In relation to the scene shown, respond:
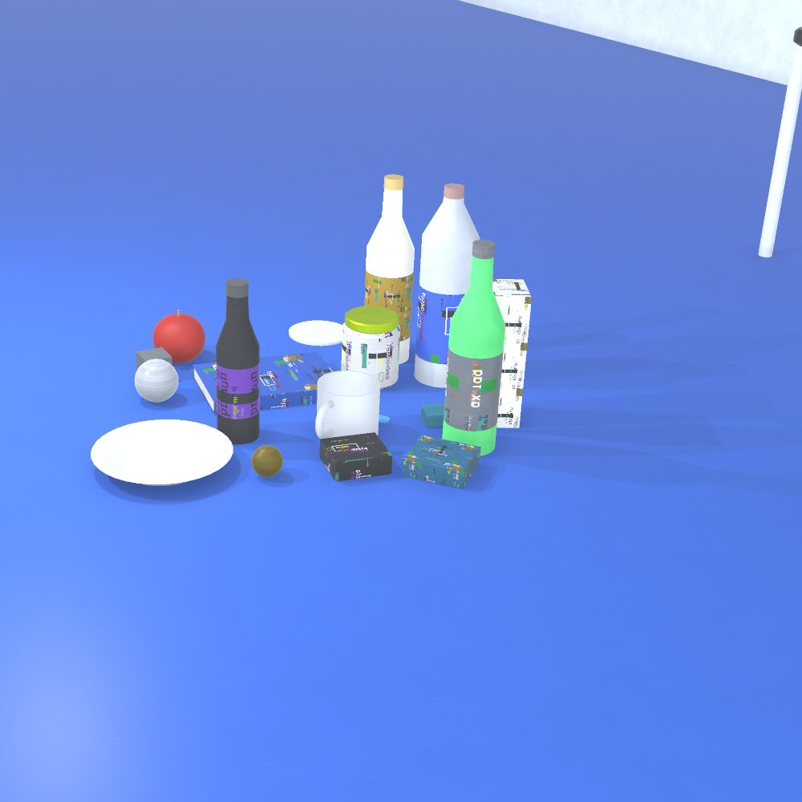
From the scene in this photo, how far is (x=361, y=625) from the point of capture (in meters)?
1.436

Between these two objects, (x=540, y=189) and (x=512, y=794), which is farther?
(x=540, y=189)

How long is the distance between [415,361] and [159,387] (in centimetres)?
41.0

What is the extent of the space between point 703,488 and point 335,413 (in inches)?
20.32

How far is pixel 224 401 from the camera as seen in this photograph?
5.871ft

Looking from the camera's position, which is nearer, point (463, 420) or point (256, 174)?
point (463, 420)

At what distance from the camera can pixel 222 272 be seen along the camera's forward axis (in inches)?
96.37

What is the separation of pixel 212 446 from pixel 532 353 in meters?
0.631

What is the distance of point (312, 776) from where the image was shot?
1.212 meters

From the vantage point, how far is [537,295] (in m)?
2.414

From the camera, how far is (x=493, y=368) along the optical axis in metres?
1.765

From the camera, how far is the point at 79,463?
1741 mm

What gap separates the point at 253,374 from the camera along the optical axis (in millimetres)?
1779

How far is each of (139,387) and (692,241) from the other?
136.3 centimetres

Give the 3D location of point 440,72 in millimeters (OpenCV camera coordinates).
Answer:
(132, -1093, 4300)

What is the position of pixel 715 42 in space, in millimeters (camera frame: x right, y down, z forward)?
(1124, -1279, 4612)

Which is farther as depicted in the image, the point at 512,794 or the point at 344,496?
the point at 344,496
